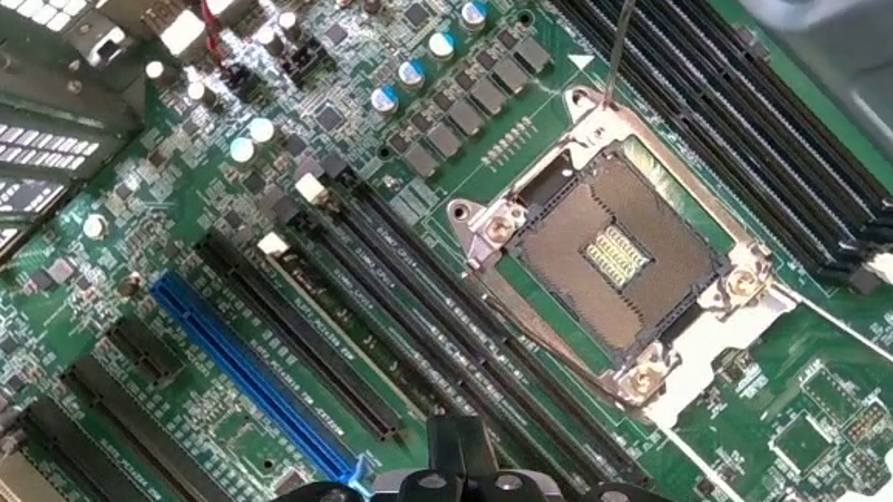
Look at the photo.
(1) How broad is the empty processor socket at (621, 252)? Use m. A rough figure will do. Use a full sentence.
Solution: The width across the empty processor socket at (621, 252) works out to 0.07 meters.
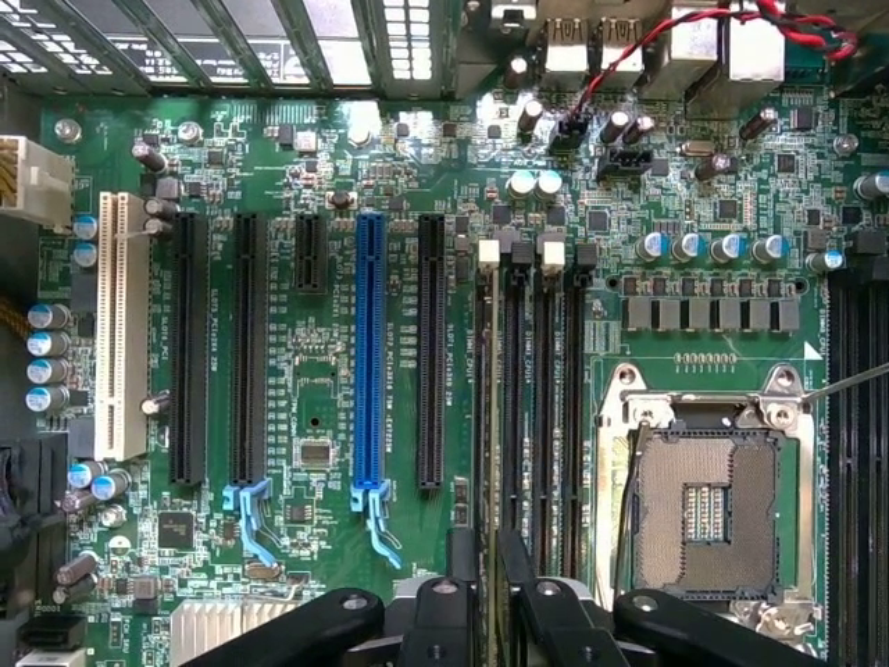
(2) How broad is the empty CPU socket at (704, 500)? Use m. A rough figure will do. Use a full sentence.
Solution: The width across the empty CPU socket at (704, 500) works out to 0.05 meters.
